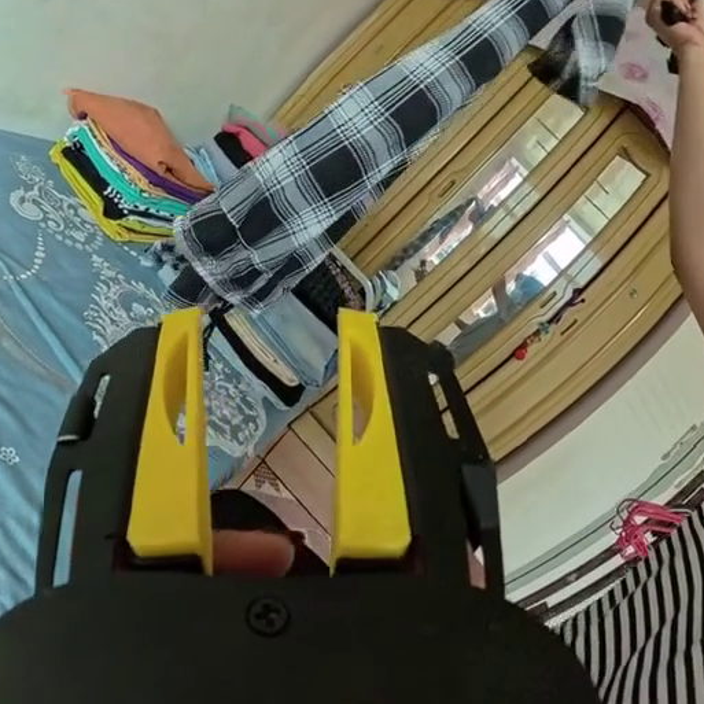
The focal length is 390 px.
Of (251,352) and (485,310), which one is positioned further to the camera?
(485,310)

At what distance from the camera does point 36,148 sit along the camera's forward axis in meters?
0.754

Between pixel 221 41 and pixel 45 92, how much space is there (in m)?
0.644

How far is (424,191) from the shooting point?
1621 mm

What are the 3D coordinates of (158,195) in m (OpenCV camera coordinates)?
(-0.511, -0.425, 0.896)

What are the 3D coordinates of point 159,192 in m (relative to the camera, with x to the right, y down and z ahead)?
(-0.505, -0.431, 0.892)

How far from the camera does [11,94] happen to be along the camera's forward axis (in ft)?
2.003

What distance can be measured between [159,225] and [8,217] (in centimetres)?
46.0

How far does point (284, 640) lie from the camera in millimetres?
46

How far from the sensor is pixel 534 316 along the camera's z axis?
5.708 ft

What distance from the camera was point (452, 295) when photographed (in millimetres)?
1750

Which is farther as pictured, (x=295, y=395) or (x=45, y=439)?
(x=295, y=395)

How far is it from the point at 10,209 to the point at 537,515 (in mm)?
2497

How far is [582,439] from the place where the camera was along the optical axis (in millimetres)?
1769

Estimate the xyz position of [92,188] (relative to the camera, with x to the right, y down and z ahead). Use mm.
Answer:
(-693, -448, 829)

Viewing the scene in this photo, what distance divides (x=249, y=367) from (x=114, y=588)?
0.922m

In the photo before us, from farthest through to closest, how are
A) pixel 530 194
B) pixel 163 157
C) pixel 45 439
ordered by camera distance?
pixel 530 194
pixel 163 157
pixel 45 439

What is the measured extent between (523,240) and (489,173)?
0.333 meters

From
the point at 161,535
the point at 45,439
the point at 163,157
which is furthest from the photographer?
the point at 163,157

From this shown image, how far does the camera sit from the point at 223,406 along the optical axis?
31.58 inches

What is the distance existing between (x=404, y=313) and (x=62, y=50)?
1674 mm

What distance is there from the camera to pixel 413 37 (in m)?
1.255
